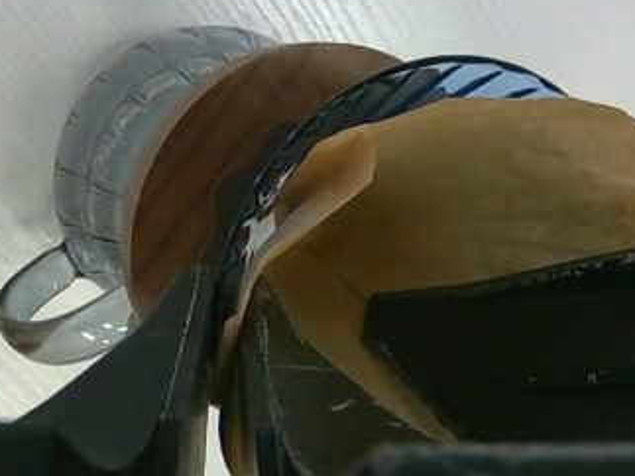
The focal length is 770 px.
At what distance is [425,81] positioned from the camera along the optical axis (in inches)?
6.03

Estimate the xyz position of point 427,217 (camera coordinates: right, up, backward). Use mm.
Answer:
(24, 5, -178)

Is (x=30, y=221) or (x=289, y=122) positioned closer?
(x=289, y=122)

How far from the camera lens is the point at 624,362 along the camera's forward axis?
0.16 metres

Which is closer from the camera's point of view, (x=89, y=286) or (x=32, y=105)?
(x=32, y=105)

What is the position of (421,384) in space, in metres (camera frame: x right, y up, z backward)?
(0.023, -0.033, -0.179)

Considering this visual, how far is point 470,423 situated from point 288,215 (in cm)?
6.6

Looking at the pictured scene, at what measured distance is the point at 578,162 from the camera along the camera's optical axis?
0.15 meters

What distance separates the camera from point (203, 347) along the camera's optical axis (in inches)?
4.49

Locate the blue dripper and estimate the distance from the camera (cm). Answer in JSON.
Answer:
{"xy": [445, 77], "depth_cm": 15.2}

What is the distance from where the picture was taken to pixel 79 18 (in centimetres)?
25.4

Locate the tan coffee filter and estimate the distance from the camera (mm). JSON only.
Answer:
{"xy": [518, 193], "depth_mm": 164}

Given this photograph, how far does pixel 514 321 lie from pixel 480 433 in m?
0.03

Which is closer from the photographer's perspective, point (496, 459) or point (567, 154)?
point (496, 459)

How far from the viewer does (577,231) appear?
0.16m

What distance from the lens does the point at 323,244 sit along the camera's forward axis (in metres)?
0.19

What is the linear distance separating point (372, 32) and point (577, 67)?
0.337 feet

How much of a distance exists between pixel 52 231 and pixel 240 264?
0.514 ft

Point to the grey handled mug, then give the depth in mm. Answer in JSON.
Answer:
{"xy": [122, 119], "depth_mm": 234}

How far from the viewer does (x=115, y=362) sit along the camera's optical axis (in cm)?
9.6
